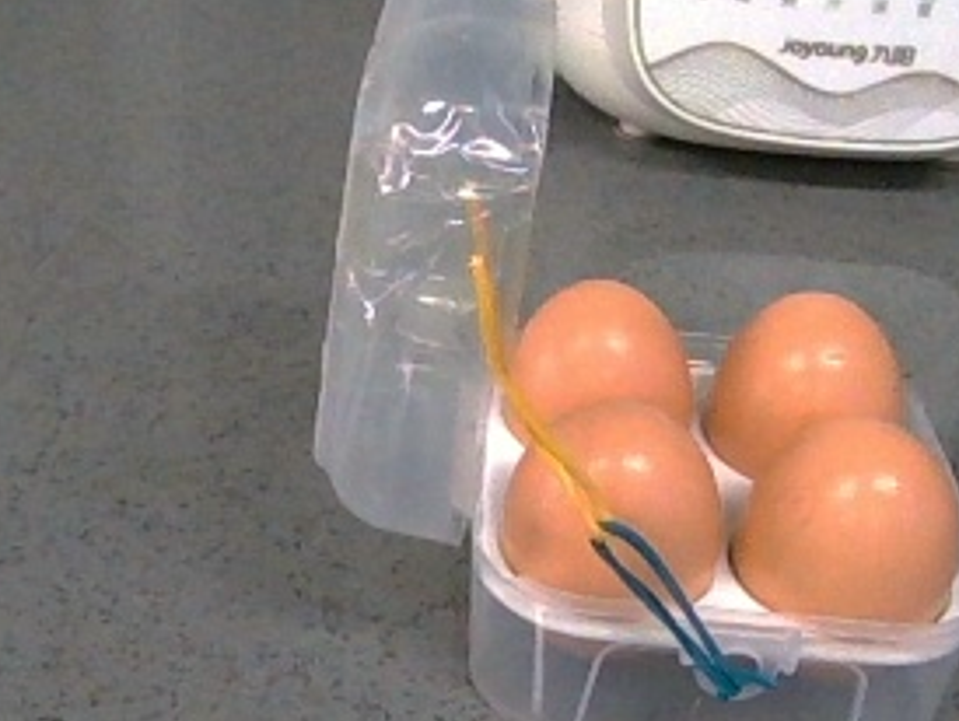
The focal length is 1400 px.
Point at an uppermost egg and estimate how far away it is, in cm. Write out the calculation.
Position in the image: (806, 362)
Opposite edges: (707, 411), (886, 342)
Apparent size = √((886 − 707)² + (411 − 342)²) = 192 px
True size ≈ 4.0 cm
Depth = focal length × true size / apparent size = 1400 × 4.0 / 192 = 29.2 cm
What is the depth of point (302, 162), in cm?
51.0
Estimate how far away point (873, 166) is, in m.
0.532
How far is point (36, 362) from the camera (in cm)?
38.4
